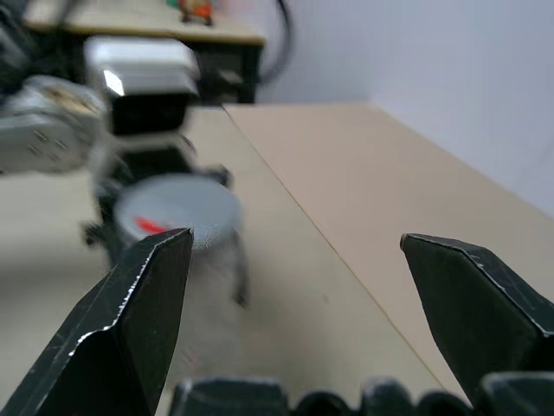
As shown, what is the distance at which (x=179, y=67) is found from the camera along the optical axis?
0.160 meters

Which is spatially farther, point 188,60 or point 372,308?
point 372,308

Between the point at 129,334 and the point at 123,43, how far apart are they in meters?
0.142

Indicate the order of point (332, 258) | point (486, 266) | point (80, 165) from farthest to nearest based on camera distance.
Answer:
point (332, 258), point (80, 165), point (486, 266)

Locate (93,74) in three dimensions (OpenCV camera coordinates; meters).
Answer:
(-0.082, -0.061, 0.156)

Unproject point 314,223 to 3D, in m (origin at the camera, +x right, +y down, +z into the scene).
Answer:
(0.052, 0.019, 0.427)

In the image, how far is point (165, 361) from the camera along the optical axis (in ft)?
0.251

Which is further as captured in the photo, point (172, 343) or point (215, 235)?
point (215, 235)

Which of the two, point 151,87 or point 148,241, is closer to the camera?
point 148,241

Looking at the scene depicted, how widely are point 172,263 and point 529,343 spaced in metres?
0.074

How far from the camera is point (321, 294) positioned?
0.342 m

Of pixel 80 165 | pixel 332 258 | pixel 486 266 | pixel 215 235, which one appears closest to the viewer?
pixel 486 266

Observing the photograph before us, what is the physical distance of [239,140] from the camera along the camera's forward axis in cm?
59.0

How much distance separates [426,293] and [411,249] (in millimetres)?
13

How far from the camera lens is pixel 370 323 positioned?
319 millimetres

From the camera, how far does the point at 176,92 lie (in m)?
0.160

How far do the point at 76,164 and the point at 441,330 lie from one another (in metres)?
0.249

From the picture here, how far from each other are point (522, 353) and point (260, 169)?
0.475 metres

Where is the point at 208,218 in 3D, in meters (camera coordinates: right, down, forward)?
(-0.026, 0.004, 0.136)

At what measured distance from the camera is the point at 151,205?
0.138m

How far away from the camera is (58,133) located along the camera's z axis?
0.221 m

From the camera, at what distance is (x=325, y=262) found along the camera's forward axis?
379mm
